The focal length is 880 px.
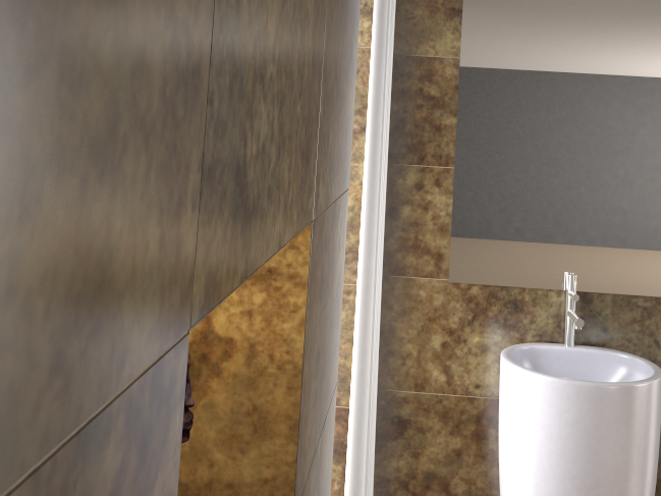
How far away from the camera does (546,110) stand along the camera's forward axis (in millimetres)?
2782

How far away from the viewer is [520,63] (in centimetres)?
277

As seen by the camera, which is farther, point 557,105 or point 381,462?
point 381,462

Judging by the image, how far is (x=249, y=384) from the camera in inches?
44.5

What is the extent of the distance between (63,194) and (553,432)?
2.35 m

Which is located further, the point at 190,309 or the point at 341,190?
the point at 341,190

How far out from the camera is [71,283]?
0.33 m

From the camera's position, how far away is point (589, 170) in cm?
280

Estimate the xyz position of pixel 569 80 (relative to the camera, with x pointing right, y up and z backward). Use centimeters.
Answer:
(77, 53, -276)

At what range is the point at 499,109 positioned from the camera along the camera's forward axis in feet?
9.18

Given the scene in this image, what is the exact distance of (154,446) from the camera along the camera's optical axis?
0.47 meters

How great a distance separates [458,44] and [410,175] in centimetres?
46

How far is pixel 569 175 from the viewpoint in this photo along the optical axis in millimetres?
2805

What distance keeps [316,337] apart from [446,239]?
5.48 ft

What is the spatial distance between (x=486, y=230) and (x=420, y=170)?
0.28 metres

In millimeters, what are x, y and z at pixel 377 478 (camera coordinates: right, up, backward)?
(152, -705, -2998)

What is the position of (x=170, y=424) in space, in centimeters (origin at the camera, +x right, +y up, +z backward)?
(-8, -9, -50)

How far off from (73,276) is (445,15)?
102 inches

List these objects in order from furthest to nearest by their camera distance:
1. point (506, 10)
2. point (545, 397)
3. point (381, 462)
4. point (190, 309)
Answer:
1. point (381, 462)
2. point (506, 10)
3. point (545, 397)
4. point (190, 309)

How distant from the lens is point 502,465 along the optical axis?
106 inches

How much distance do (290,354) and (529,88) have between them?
6.24 feet

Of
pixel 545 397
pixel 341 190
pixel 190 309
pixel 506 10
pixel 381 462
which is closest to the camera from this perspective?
pixel 190 309

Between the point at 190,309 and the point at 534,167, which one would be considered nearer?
the point at 190,309
